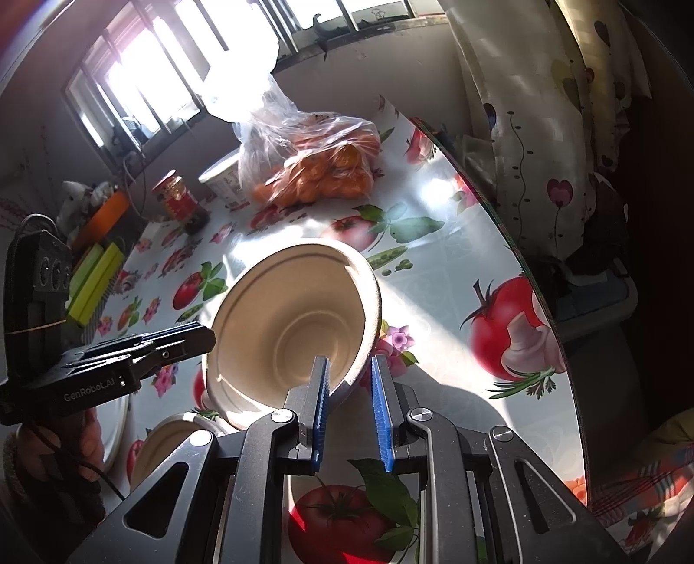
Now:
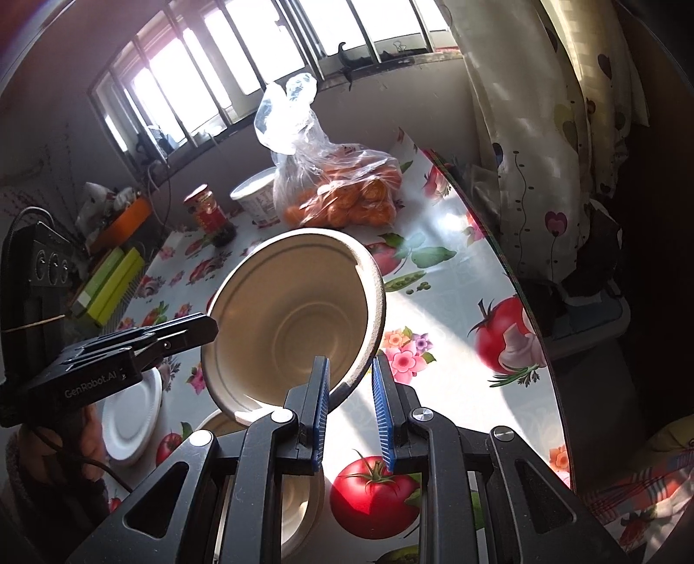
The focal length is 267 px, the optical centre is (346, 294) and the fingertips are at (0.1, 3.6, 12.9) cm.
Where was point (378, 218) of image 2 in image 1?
[352, 189]
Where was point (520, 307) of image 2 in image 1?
[528, 290]
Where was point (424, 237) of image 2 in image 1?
[406, 207]
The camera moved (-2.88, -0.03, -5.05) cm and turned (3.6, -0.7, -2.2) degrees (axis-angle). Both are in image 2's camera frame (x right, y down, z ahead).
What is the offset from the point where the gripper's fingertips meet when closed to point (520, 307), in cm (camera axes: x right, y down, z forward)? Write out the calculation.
Match in image 1: (528, 290)
Lens distortion: too large to triangulate
Depth ≈ 18.9 cm
Right of the camera ≈ 14.5 cm
Down from the camera ≈ 1.0 cm
Offset = (right, down, depth) - fingertips = (14.5, 1.0, 18.9) - (0.1, 3.6, 12.9) = (14.4, -2.6, 6.0) cm
Between the fingers? no
